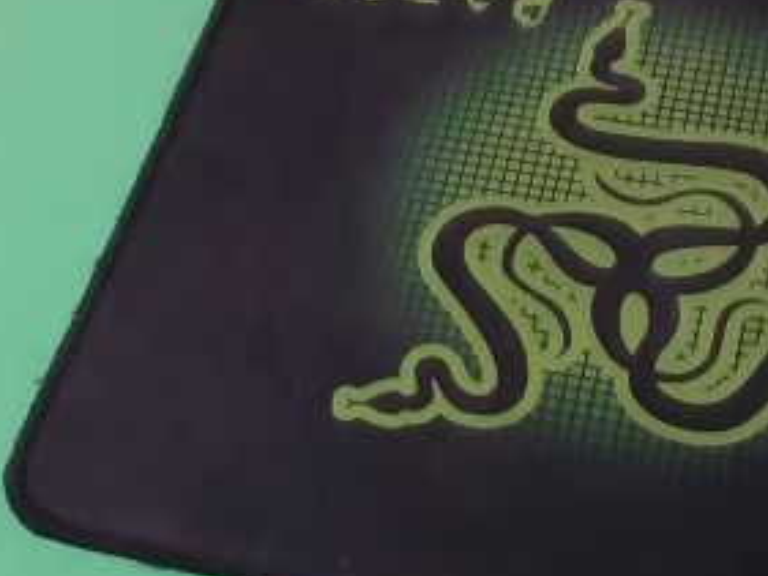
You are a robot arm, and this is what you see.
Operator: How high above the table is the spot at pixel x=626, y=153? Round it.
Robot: approx. 0 cm
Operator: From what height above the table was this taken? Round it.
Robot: approx. 35 cm
